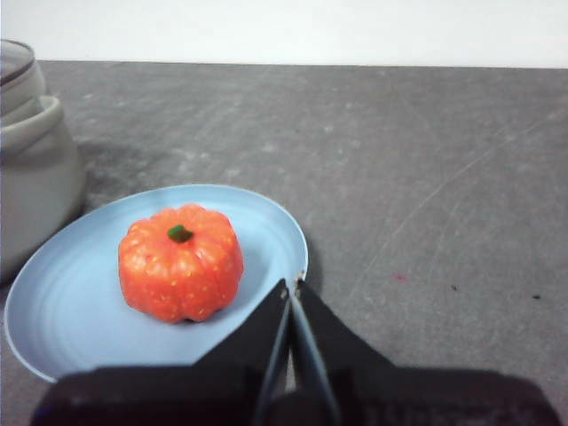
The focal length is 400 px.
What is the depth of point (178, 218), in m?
0.267
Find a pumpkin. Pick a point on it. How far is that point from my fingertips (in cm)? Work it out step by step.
Where the fingertips would meet: pixel (290, 289), depth ~ 13.4 cm
Pumpkin: pixel (180, 256), depth ~ 23.9 cm
Ahead = object depth - fingertip depth = 23.9 - 13.4 = 10.5 cm
Right of the fingertips ~ -6.6 cm
Down from the fingertips ~ 0.1 cm
Distance = sqrt(ahead**2 + right**2 + down**2) = sqrt(10.5**2 + (-6.6)**2 + 0.1**2) = 12.4 cm
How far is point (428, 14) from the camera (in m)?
0.655
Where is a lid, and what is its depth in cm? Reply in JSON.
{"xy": [16, 55], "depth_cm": 31.7}
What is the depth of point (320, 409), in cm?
7.8
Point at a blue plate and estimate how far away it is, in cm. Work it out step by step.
Location: (69, 321)
Opposite edges: (8, 297), (307, 259)
Size in the image = sqrt((307 - 8)**2 + (297 - 259)**2) = 301 px
Real size ~ 19.6 cm
Distance = focal length * real size / size in the image = 400 * 19.6 / 301 = 26.0 cm
